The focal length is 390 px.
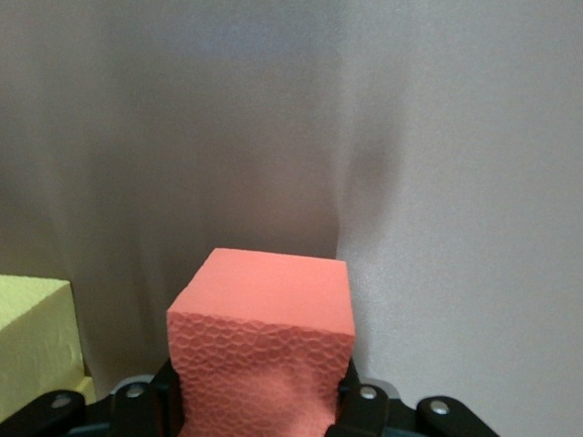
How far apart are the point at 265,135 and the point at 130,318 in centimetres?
12.4

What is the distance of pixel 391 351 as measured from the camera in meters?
0.20

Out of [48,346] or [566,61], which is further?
[48,346]

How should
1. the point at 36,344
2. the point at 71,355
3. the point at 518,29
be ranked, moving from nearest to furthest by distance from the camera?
the point at 518,29 → the point at 36,344 → the point at 71,355

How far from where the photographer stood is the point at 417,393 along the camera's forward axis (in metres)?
0.21

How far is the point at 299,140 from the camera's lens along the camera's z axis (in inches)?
6.88

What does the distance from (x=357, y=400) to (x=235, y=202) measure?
10.6 centimetres

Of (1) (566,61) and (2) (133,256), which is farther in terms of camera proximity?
(2) (133,256)

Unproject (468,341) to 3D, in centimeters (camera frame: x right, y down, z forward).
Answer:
(9.2, 6.4, 19.7)

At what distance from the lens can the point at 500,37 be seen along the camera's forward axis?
0.16 meters

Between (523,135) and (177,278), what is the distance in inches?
6.95

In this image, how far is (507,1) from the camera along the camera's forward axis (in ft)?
0.51

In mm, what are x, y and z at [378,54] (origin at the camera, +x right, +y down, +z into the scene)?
(37, -69, 163)

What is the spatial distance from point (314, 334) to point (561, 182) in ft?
0.45

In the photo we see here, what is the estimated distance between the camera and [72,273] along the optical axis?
0.20 metres

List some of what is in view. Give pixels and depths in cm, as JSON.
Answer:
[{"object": "orange block", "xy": [261, 349], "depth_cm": 11.8}, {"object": "yellow block", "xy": [17, 345], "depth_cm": 16.7}]

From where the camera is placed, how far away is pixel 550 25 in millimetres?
156

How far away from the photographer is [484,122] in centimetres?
16.8
